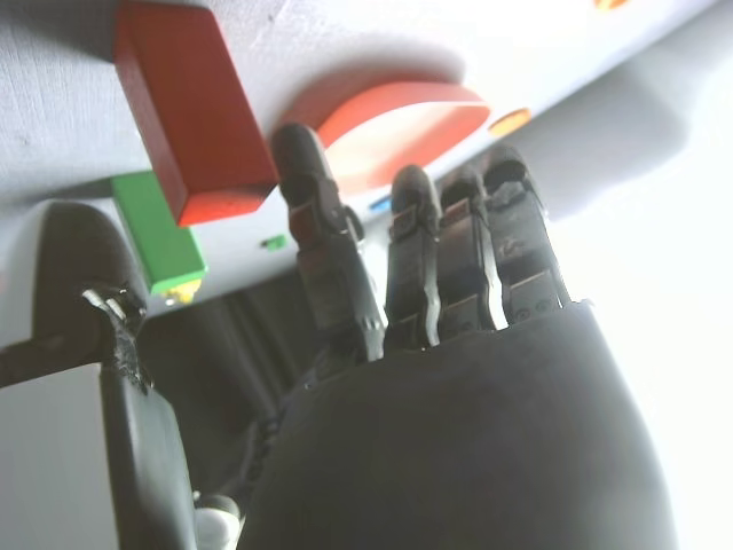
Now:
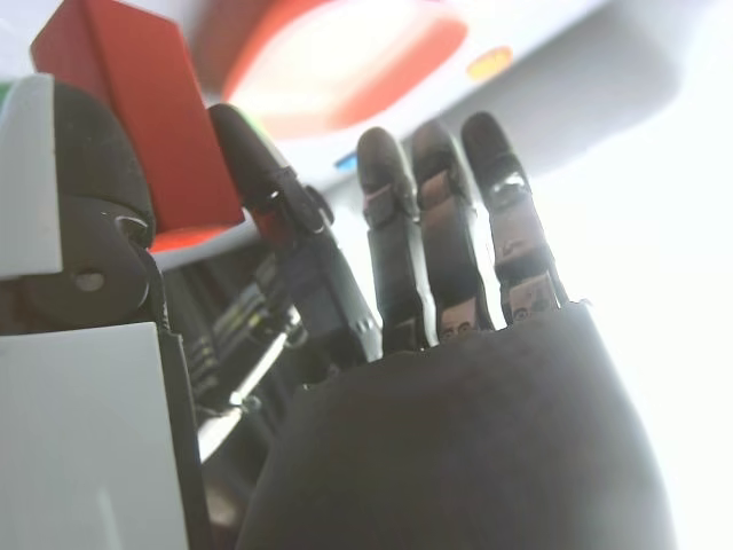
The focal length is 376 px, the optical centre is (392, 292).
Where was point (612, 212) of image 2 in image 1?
[629, 250]
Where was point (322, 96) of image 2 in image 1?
[365, 163]
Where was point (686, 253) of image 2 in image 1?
[703, 289]
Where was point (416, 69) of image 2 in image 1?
[445, 139]
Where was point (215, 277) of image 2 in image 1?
[255, 307]
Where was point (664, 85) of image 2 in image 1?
[674, 135]
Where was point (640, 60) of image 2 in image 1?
[650, 114]
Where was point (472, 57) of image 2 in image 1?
[494, 120]
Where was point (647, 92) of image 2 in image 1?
[658, 142]
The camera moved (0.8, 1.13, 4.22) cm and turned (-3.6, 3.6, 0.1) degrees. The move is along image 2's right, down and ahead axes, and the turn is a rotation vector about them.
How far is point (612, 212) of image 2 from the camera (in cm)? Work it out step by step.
In image 1: (629, 250)
Lens distortion: small
With the camera's turn undone = (629, 250) rotated by (3.6, -3.6, -0.1) degrees = (599, 227)
Shift in y = 227 - 212 = 15 px
Pixels from centre = 227 - 292 = -65 px
Depth = (focal length × move down - pixels from centre × move ahead) / shift = (376 × 1.13 - (-65) × 4.22) / 15 = (424.88 - (-274.3)) / 15 = 699.18 / 15 = 46.6 cm
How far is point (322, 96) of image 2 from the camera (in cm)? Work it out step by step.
In image 1: (365, 163)
Lens distortion: small
With the camera's turn undone = (365, 163) rotated by (3.6, -3.6, -0.1) degrees = (340, 135)
Shift in y = 135 - 96 = 39 px
Pixels from centre = 135 - 292 = -157 px
Depth = (focal length × move down - pixels from centre × move ahead) / shift = (376 × 1.13 - (-157) × 4.22) / 39 = (424.88 - (-662.54)) / 39 = 1087.42 / 39 = 27.9 cm
